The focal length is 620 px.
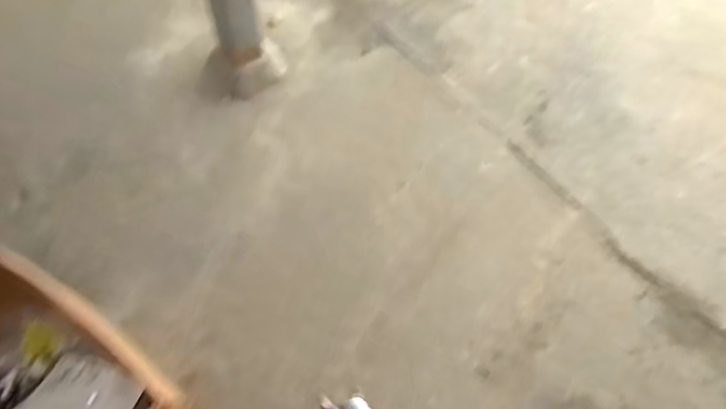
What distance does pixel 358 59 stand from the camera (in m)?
1.995

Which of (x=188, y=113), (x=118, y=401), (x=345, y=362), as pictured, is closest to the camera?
(x=118, y=401)

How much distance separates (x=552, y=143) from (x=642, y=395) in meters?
0.724

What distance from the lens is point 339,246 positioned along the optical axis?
1697 mm

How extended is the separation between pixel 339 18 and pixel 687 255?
1.250 m

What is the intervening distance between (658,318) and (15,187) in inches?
66.89

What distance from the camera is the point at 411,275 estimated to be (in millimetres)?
1630

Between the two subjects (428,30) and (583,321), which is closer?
(583,321)

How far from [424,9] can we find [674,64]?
793 millimetres

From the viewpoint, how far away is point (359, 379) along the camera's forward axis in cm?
145.8

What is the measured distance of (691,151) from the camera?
1.839 m

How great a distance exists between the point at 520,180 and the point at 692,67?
718 mm

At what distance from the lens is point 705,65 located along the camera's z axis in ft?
6.463

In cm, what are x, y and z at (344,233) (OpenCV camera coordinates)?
(-5.0, 8.5, 171.4)

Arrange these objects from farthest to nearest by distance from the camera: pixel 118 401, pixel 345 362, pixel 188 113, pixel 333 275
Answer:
pixel 188 113
pixel 333 275
pixel 345 362
pixel 118 401

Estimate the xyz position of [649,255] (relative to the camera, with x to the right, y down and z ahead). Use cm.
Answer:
(76.6, 13.9, 165.4)

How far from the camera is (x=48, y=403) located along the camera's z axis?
1304 millimetres

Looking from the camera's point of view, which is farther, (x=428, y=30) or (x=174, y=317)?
(x=428, y=30)

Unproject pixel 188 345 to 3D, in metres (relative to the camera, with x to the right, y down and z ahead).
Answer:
(-0.427, 0.347, 1.506)

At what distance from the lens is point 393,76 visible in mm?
1948

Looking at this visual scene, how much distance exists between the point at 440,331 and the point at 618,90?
3.105ft

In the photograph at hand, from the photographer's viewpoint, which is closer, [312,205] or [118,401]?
[118,401]

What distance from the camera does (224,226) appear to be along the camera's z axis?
1697 mm
